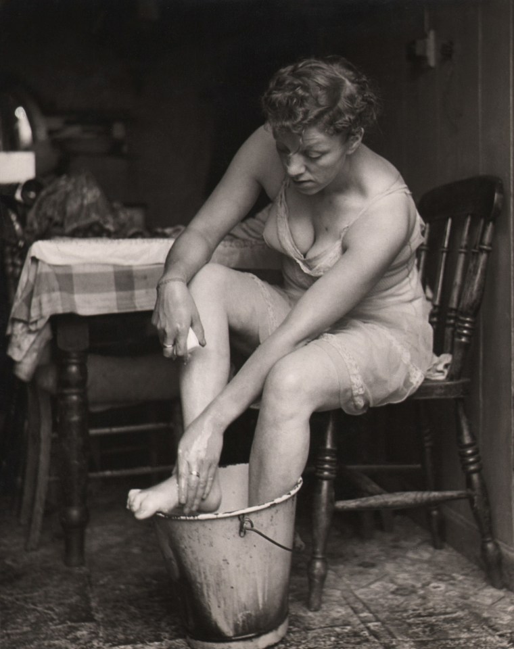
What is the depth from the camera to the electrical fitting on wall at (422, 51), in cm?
241.8
